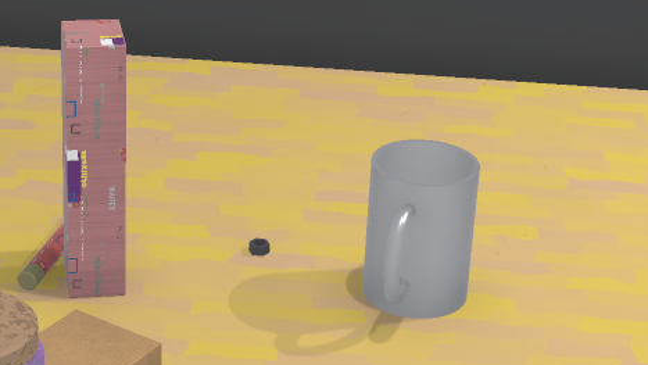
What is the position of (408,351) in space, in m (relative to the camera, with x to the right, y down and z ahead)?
(0.053, 0.106, 1.060)

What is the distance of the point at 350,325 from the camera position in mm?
1085

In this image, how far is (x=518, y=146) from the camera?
4.406 feet

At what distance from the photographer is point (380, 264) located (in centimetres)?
109.1

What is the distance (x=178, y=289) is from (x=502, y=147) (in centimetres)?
34.2

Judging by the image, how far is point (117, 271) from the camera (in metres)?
1.092

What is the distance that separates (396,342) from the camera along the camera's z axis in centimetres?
107.0

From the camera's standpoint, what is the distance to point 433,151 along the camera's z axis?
111.6 cm

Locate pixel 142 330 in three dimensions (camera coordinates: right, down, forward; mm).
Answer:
(-115, 94, 1064)

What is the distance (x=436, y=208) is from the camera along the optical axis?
1.062 meters

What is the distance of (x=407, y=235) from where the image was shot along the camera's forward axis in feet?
3.515

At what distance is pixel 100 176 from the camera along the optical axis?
105.9 centimetres

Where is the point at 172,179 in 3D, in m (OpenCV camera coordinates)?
(-0.113, -0.002, 1.258)
